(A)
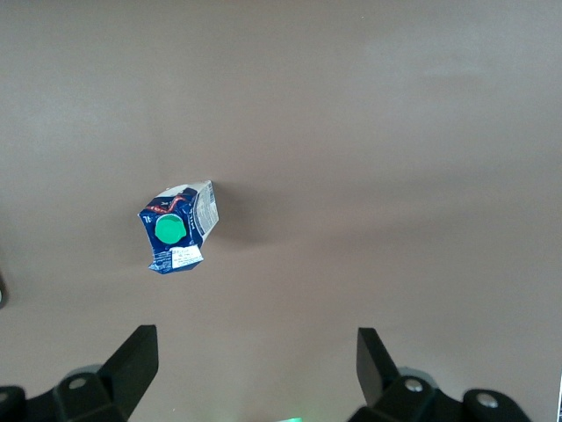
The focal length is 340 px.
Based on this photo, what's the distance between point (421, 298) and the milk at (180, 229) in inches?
18.9 inches

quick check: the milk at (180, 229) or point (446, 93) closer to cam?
the milk at (180, 229)

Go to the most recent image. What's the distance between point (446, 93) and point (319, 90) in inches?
8.4 inches

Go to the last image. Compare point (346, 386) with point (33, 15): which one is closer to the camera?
point (33, 15)

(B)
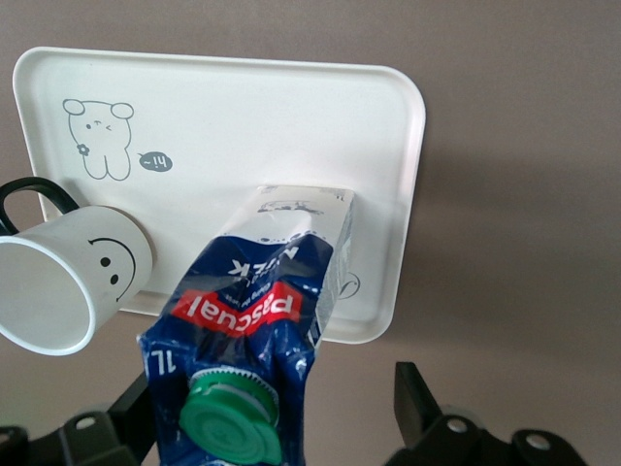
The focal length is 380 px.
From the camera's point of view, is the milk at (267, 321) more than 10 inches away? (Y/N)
N

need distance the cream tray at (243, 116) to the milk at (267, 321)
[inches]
7.6 inches

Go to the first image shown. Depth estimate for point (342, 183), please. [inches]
22.8 inches

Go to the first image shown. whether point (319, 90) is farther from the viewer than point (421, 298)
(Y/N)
N

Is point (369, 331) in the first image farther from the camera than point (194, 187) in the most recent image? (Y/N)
N

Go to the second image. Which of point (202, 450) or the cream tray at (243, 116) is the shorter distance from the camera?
point (202, 450)

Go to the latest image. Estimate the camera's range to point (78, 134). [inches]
11.8 inches

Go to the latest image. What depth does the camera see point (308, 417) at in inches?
14.8 inches

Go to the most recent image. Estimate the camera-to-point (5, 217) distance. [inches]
10.1 inches

